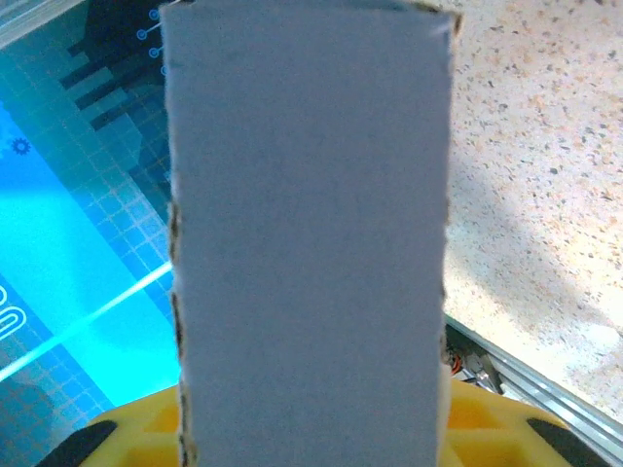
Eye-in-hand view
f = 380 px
Now find how far point (x=82, y=358) is from the panel at (x=307, y=224).
1. 23 cm
2. 44 cm
3. 170 cm
4. 87 cm
4. 87 cm
How far is point (x=376, y=289) from where the picture was taken?
1. 9 cm
2. 3 cm
3. 18 cm
4. 5 cm
4. 5 cm
Find which of point (x=82, y=358) and the panel at (x=307, y=224) lies farther from the camera.
1. the panel at (x=307, y=224)
2. point (x=82, y=358)
2. point (x=82, y=358)
Is the camera closer to point (x=159, y=123) than to point (x=586, y=117)?
1. Yes
2. No
2. No
For the log: distance between point (x=586, y=117) and point (x=285, y=310)?
1. 8 cm
2. 15 cm
2. 15 cm
Can you estimate how far point (x=159, y=123) is from point (x=47, y=25)?
1. 25 cm
2. 17 cm
3. 11 cm
4. 8 cm
1. 25 cm
I need to know if point (x=47, y=25) is closer than 160 cm to the camera.
1. No
2. Yes
2. Yes
